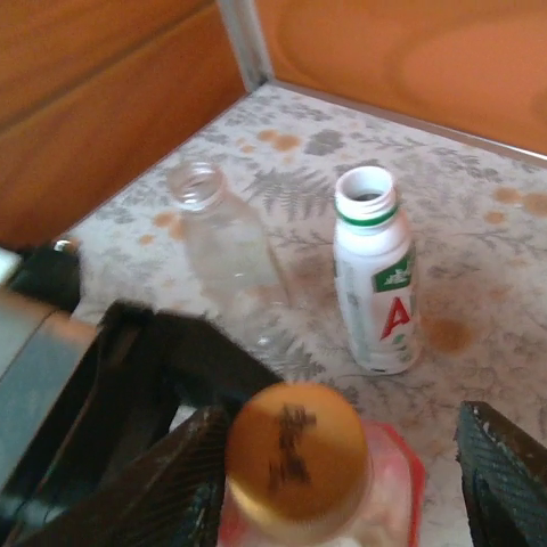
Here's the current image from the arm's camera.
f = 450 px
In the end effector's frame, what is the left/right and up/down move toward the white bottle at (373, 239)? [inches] 0.8in to the right, 1.3in down
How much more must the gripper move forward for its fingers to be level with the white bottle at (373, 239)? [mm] 188mm
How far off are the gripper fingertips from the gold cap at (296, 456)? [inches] 0.6in
